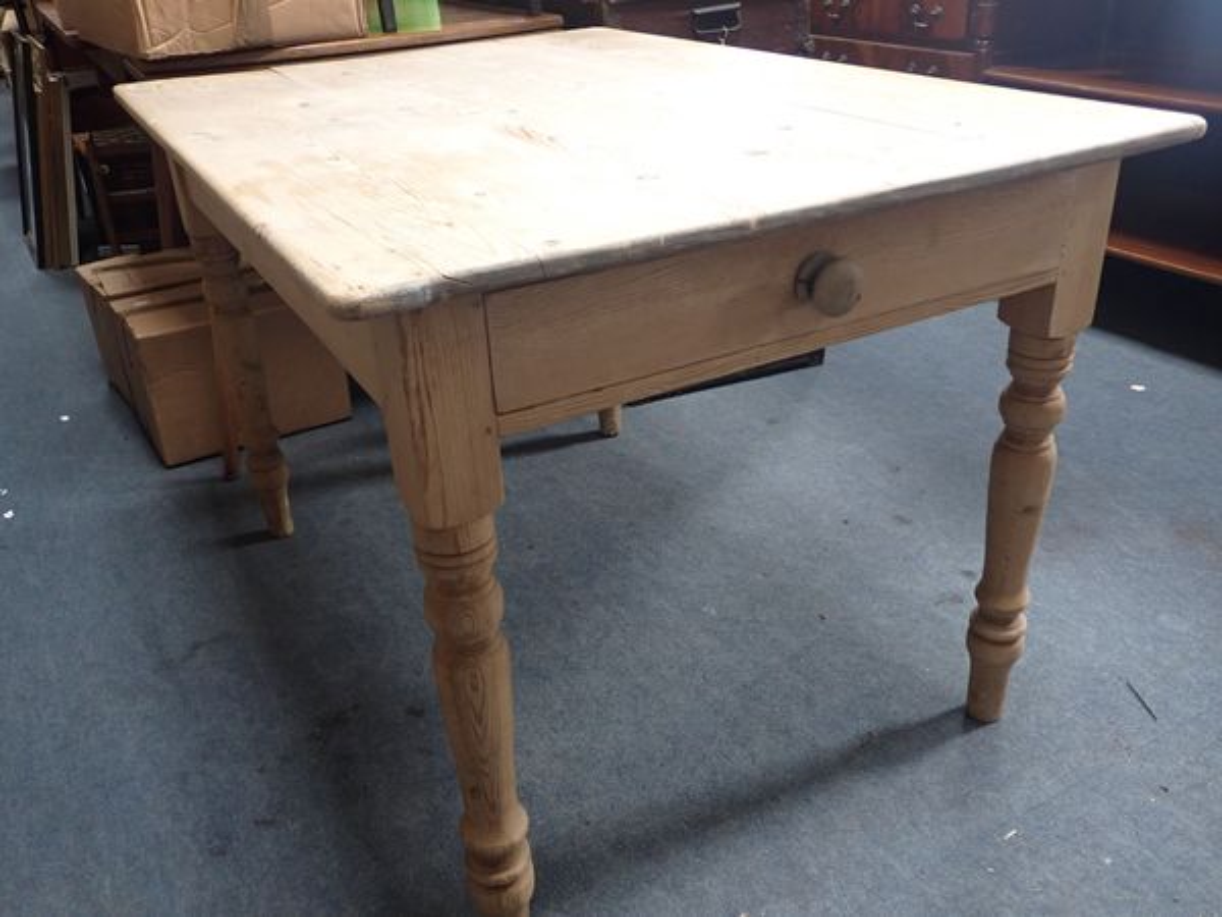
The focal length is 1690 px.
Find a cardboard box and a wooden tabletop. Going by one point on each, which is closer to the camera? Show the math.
Cardboard box: pixel (182, 353), depth ~ 272.9 cm
Wooden tabletop: pixel (589, 151), depth ~ 171.2 cm
Depths: 171.2 < 272.9
Closer to the camera: wooden tabletop
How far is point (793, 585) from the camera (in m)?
2.344
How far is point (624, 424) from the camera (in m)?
2.906
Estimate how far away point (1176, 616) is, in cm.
222.2
